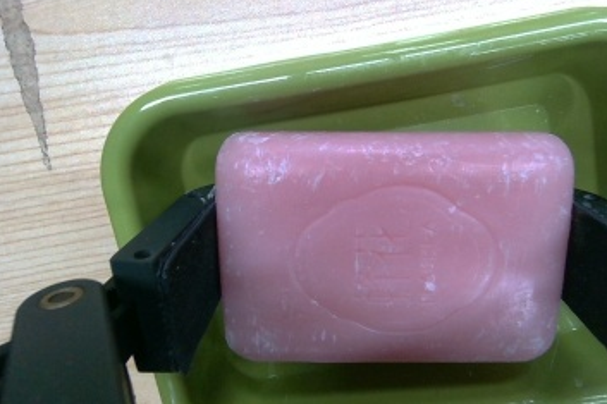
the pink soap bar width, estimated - 1.8 inches
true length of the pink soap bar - 2.7 inches
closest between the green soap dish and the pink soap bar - the pink soap bar
